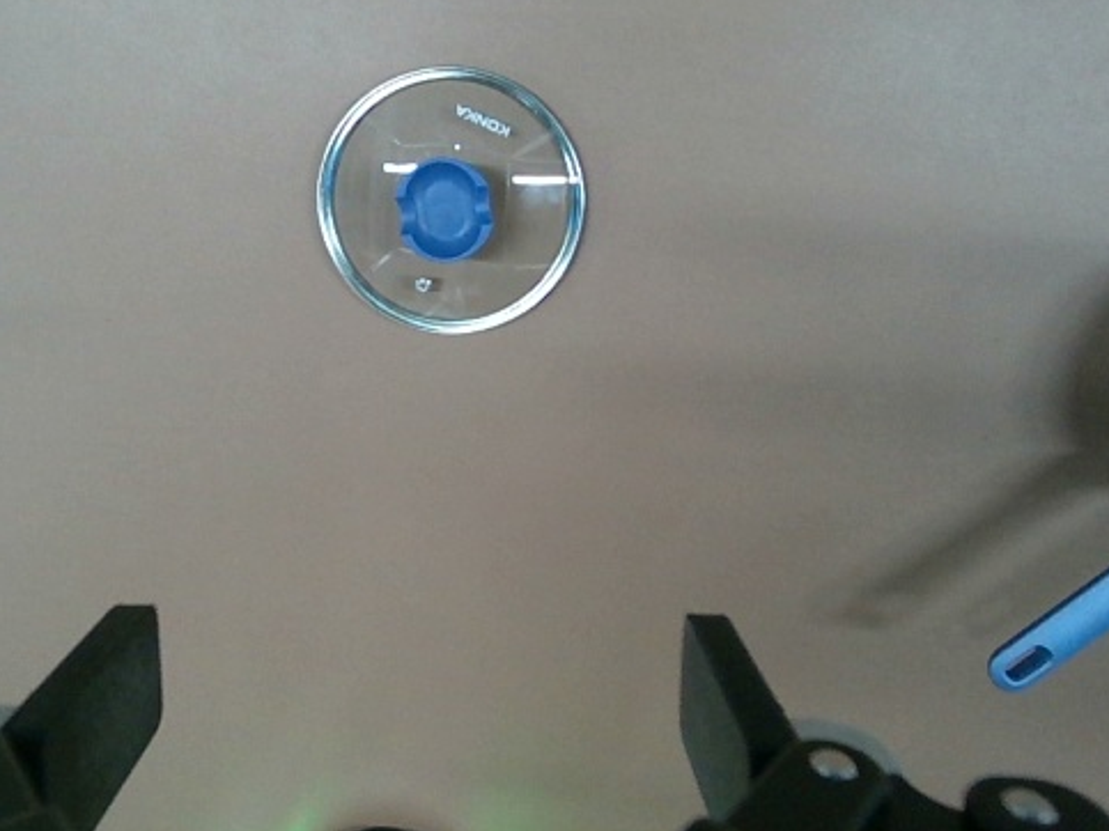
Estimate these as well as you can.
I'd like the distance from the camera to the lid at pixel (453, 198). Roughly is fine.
0.52m
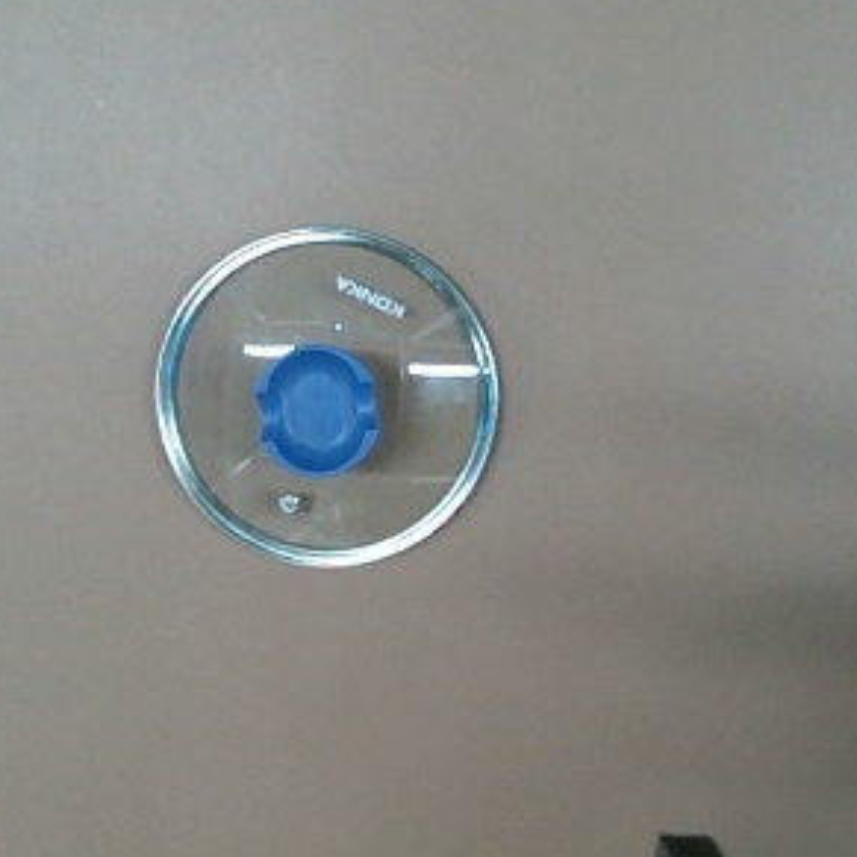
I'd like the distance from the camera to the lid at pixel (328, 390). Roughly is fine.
0.52m
